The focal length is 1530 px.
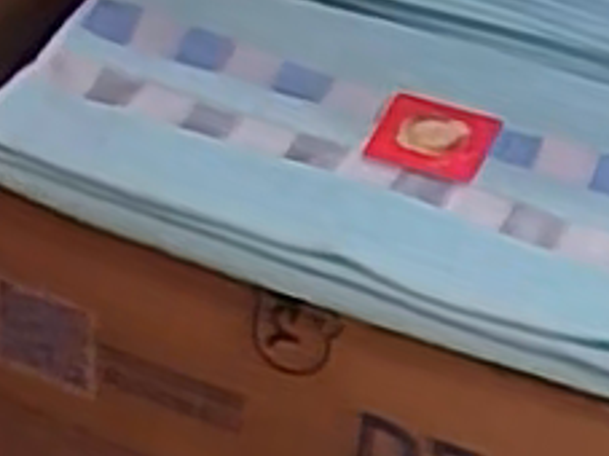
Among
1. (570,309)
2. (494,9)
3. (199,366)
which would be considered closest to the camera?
(570,309)

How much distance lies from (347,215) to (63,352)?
0.161 meters

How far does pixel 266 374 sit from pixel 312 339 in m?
0.032

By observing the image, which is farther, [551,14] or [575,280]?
[551,14]

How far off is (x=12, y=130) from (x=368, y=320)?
178 mm

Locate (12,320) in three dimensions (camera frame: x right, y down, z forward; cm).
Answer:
(-13.6, 4.3, 70.8)

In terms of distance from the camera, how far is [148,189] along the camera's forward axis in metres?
0.641

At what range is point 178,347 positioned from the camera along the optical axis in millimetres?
674

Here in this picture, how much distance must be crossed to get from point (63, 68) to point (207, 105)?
7.0 centimetres

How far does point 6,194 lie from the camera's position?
2.185 ft

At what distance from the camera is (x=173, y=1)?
740 mm

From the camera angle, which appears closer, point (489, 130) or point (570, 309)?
point (570, 309)

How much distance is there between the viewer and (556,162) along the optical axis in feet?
2.217

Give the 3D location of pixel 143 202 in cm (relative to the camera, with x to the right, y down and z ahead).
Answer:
(-6.7, -1.1, 63.9)

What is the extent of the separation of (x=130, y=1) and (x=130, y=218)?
13.9cm

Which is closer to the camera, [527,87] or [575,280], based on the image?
[575,280]

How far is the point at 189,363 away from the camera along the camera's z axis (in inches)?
26.62

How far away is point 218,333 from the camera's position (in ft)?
2.162

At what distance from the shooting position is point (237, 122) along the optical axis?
680 millimetres

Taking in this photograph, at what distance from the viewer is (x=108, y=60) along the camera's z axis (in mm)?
712

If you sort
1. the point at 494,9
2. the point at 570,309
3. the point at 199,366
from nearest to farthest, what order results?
the point at 570,309 < the point at 199,366 < the point at 494,9

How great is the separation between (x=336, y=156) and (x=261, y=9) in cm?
12.1

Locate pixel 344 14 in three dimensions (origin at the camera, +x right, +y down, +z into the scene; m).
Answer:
(0.019, -0.104, 0.752)
